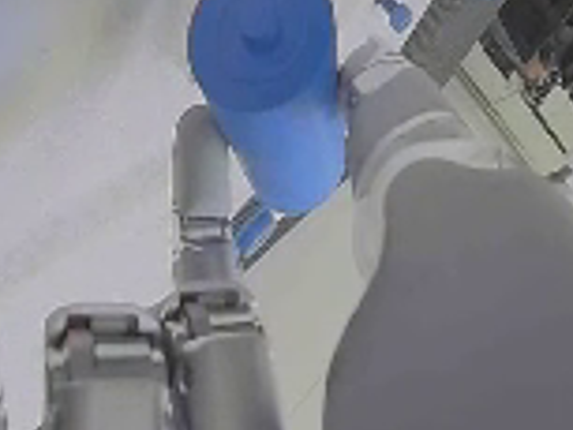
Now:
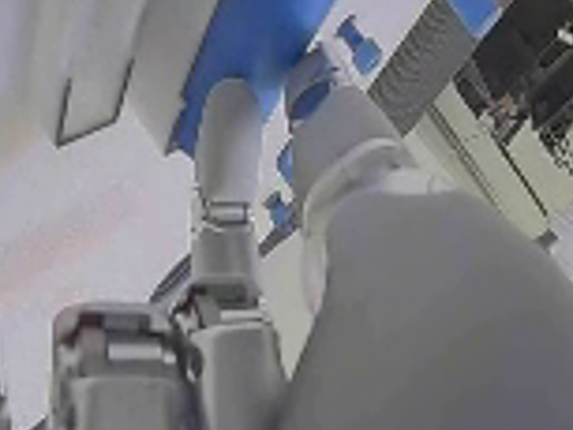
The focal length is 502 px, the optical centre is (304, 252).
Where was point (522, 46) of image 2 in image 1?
[547, 7]
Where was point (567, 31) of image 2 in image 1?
out of view
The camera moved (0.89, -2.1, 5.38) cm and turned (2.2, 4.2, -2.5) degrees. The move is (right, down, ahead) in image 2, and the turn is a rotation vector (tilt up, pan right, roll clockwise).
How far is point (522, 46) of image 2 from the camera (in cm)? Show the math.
In image 1: (547, 7)
Lens distortion: too large to triangulate
Depth: about 164.6 cm
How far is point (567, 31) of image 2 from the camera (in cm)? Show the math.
In image 1: out of view, so can't triangulate
Depth: about 158.8 cm
